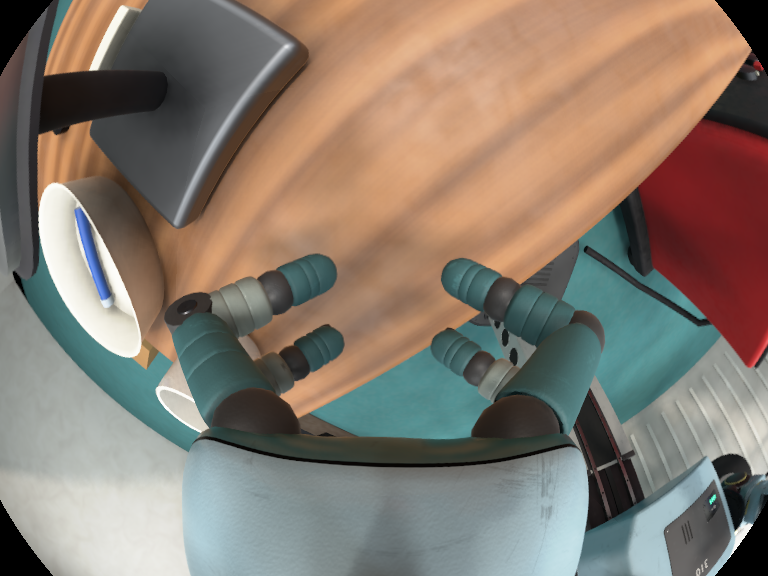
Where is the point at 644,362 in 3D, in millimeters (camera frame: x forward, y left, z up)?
(1567, -2478, -709)

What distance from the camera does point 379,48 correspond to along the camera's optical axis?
10.2 cm

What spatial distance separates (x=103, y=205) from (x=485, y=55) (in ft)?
0.910

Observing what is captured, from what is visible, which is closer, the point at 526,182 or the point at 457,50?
the point at 457,50

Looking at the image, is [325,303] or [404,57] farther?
[325,303]

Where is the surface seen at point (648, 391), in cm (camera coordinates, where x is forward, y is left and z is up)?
(193.1, -331.8, -129.8)

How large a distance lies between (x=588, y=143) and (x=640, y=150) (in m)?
0.061

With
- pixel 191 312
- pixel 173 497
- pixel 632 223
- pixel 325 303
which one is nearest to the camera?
pixel 191 312

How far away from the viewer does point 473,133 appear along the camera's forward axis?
12.8 centimetres

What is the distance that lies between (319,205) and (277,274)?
0.276ft

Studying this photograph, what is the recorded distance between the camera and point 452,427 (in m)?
1.900

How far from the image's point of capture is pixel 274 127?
12.7 centimetres

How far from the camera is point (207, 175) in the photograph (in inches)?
4.71

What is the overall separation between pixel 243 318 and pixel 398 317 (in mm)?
140

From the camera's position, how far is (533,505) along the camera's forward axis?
0.023 meters

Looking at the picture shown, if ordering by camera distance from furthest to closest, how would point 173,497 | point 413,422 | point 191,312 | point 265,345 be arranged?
point 173,497, point 413,422, point 265,345, point 191,312

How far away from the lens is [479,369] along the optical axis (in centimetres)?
10.0

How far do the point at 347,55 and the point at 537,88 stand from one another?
4.40 inches

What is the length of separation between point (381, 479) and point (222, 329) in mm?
56

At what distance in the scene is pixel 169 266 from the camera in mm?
180

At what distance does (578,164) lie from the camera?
130 millimetres

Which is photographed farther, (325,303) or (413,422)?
(413,422)

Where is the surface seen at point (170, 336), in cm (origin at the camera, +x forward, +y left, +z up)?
(23.1, 24.5, -5.6)
